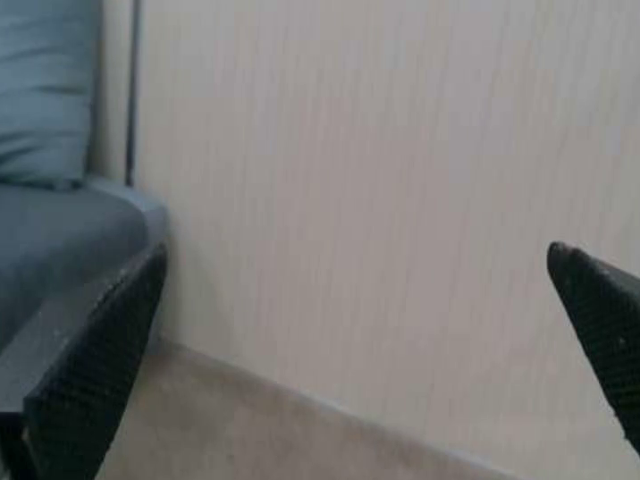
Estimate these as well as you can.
Question: Please tell me the depth of pixel (375,82) as seen from the camera.
Options: 86.0 cm | 54.4 cm
Answer: 86.0 cm

Question: From this vantage point, how far off is pixel (324,222)?
Options: 43.8 cm | 94.8 cm | 20.3 cm
Answer: 94.8 cm

Question: Pixel (163,334) is less than 300 cm from camera, true?
Options: Yes | No
Answer: Yes

Question: Is the distance from the camera to pixel (89,122) greater than the distance to pixel (437,18)?
Options: Yes | No
Answer: Yes

Question: Given 80 cm, is pixel (111,61) nearer the camera than that?
Options: No | Yes
Answer: No

Question: Give the depth of pixel (258,230) relative to the camera.
Options: 100.1 cm | 142.2 cm
Answer: 100.1 cm

Question: how far between pixel (324,222) and pixel (111,61)
Options: 32.1 cm | 58.5 cm
Answer: 58.5 cm

